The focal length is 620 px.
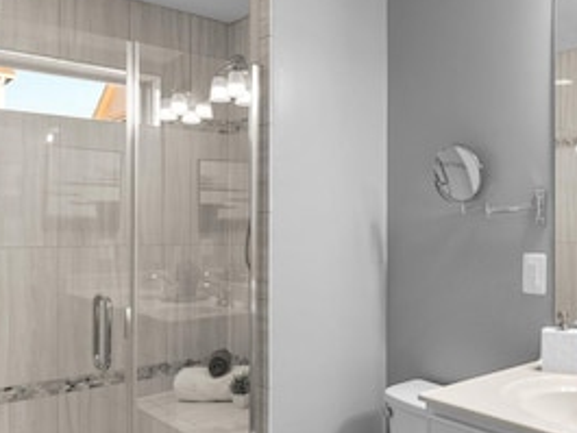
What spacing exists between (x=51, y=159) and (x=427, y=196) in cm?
130

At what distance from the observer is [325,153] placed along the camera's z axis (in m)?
2.34

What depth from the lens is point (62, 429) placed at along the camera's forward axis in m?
2.51

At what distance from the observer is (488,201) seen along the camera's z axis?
2.05m

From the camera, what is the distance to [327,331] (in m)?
2.32

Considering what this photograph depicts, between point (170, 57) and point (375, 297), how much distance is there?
1.15 meters

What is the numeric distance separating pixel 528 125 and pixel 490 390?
0.88m

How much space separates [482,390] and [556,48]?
1.06 m

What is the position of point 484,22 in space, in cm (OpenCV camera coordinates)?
(68, -67, 207)

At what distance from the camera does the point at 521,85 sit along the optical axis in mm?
1941

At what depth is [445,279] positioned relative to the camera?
221 cm

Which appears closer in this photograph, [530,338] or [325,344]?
[530,338]

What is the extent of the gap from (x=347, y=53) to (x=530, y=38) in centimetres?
73

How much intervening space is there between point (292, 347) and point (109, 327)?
0.62 metres

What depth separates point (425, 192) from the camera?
7.53 ft

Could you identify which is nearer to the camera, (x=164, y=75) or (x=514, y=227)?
(x=514, y=227)

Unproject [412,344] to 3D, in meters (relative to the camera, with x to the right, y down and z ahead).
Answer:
(0.48, 0.49, 2.34)

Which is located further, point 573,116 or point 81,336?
point 81,336

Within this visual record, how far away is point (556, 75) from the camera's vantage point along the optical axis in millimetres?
1827

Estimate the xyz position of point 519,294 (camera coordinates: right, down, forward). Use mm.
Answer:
(761, 259, 1943)
